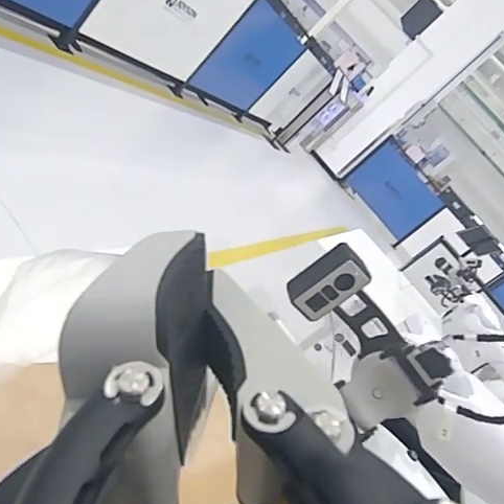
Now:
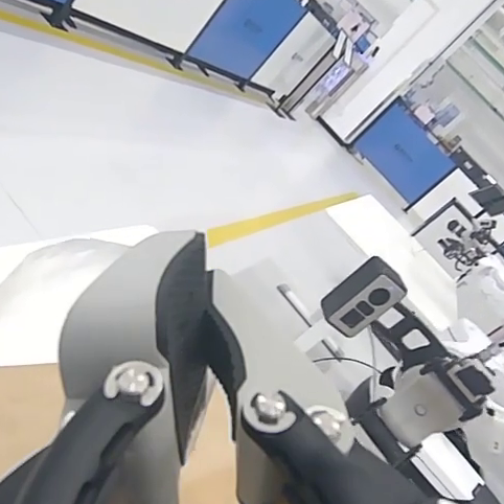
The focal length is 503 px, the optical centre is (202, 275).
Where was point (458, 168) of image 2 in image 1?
[446, 208]
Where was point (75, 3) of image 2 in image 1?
[82, 28]
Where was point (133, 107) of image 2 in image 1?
[132, 131]
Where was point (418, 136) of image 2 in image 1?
[409, 174]
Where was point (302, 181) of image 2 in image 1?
[295, 211]
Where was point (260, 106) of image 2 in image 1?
[257, 137]
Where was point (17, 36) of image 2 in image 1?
[24, 56]
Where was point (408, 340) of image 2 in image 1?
moved
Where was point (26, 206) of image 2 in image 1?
[23, 222]
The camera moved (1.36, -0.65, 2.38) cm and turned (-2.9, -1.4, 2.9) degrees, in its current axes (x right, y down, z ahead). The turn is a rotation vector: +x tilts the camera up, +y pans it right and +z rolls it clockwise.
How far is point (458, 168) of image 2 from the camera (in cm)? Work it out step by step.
Match in image 1: (446, 208)
Lens distortion: small
Without the rotation = (446, 208) rotated by (2.9, 1.4, -2.9) degrees = (459, 168)
Shift in x = 459 − 458 = 1 px, too small to triangulate
Depth ≈ 742.5 cm
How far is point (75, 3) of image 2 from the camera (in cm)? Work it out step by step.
Match in image 1: (82, 28)
Lens distortion: too large to triangulate
Depth ≈ 306.1 cm
